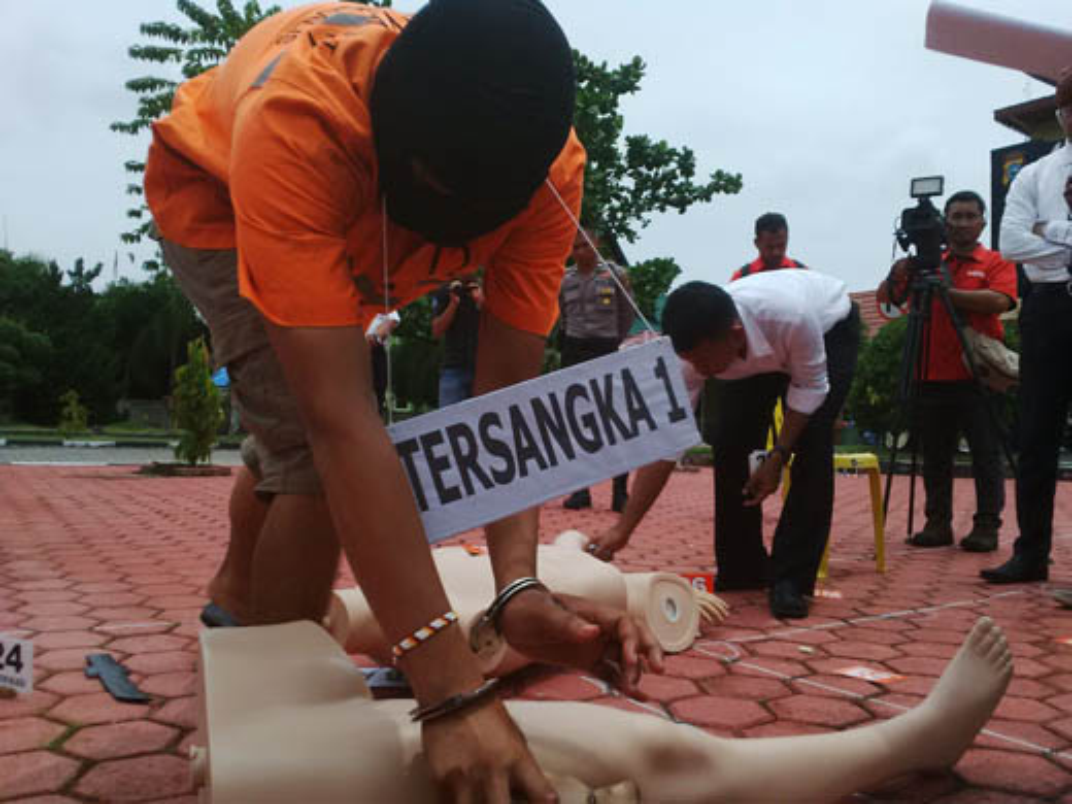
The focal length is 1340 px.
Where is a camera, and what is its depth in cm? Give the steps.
Location: (924, 225)
Edges: (922, 271), (926, 176)
Span in pixels = sqrt((926 - 922)**2 + (271 - 176)**2) = 95 px
Physical span ~ 33.9 cm
Distance from the camera = focal length * physical span / span in pixels = 1340 * 33.9 / 95 = 478.2 cm
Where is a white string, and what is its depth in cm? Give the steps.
Location: (386, 312)
Edges: (382, 196), (388, 425)
Span in pixels = sqrt((388 - 382)**2 + (425 - 196)**2) = 229 px
Physical span ~ 42.2 cm
Distance from the camera = focal length * physical span / span in pixels = 1340 * 42.2 / 229 = 246.9 cm
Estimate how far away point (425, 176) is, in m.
2.285
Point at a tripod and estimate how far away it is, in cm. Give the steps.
Location: (918, 370)
Edges: (910, 534), (941, 262)
Span in pixels = sqrt((941 - 910)**2 + (534 - 262)**2) = 274 px
Physical span ~ 97.5 cm
Distance from the camera = focal length * physical span / span in pixels = 1340 * 97.5 / 274 = 476.8 cm
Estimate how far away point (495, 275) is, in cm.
266.8
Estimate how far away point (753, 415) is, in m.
3.995
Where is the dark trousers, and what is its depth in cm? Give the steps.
Location: (805, 471)
Edges: (751, 582), (854, 308)
Span in pixels = sqrt((854 - 751)**2 + (582 - 308)**2) = 293 px
Physical span ~ 86.5 cm
Distance from the camera = focal length * physical span / span in pixels = 1340 * 86.5 / 293 = 395.6 cm
